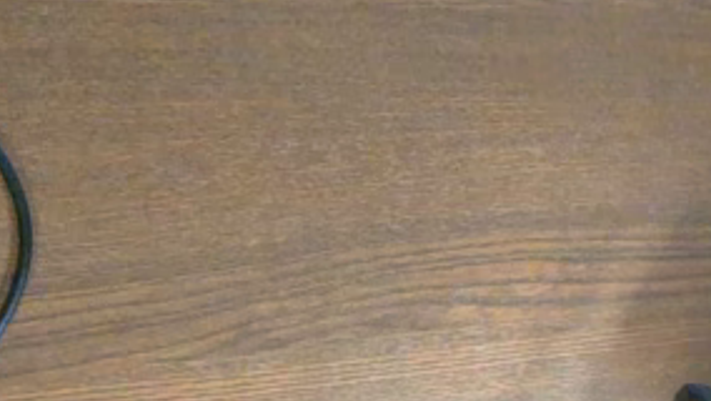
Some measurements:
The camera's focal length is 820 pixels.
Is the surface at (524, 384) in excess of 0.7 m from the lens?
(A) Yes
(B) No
B
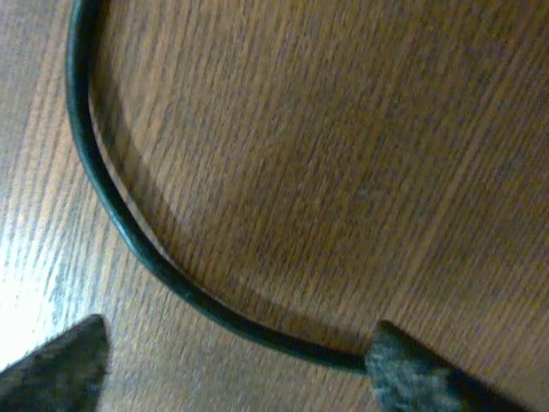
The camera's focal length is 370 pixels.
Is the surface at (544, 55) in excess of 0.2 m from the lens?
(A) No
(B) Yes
A
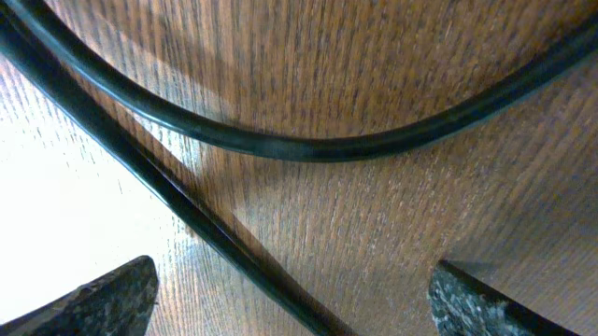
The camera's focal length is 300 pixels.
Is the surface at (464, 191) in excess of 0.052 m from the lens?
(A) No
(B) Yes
B
